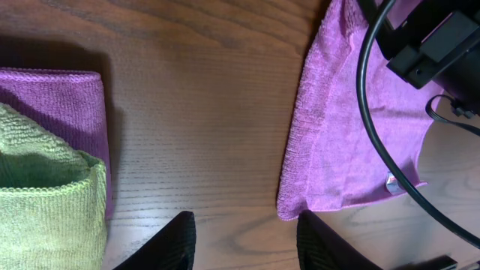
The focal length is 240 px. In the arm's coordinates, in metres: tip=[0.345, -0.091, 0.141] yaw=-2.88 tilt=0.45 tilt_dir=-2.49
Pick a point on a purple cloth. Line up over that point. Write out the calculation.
Purple cloth: at (55, 97)
Spot straight below the gripper: (175, 128)
Error right in the image ≈ -0.078 m
Error up in the image ≈ 0.038 m
Image right, in the arm's axes = (cos(yaw), sin(yaw)) = (cos(-2.88), sin(-2.88)) = (-0.966, -0.259)
Image up, in the arm's axes = (-sin(yaw), cos(yaw)) = (0.259, -0.966)
Move = error right · image right + error up · image up = -0.078 · (-0.966, -0.259) + 0.038 · (0.259, -0.966) = (0.085, -0.017) m
Goal = tip + move = (0.345, -0.091) + (0.085, -0.017) = (0.430, -0.108) m
Length of the move = √(0.085² + (-0.017)²) = 0.087 m
Lined up before the move (within 0.02 m)? 0.087 ≥ 0.02, so no
